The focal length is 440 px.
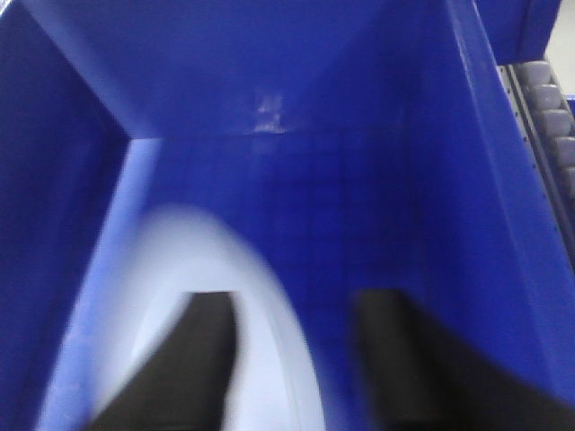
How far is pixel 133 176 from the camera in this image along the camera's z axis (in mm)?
451

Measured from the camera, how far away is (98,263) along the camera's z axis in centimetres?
39.7

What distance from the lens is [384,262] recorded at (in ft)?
1.156

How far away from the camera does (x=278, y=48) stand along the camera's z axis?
35.9 centimetres

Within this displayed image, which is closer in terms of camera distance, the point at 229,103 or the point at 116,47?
the point at 116,47

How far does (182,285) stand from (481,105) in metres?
0.260

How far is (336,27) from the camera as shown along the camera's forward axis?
0.340 m

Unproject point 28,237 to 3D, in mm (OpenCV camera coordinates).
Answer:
(-201, 29, 351)

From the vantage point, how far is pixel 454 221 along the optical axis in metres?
0.267

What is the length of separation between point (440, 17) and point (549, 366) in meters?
0.220

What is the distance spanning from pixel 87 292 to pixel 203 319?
12.87 inches

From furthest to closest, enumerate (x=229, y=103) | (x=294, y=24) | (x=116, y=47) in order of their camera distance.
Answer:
(x=229, y=103) > (x=116, y=47) > (x=294, y=24)

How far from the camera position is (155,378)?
0.257 ft

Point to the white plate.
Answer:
[180, 279]

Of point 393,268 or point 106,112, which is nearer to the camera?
point 393,268

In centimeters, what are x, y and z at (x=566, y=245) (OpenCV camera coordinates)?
(23.6, 3.8, 37.7)

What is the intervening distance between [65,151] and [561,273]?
384 millimetres

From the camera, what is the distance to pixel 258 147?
443 mm
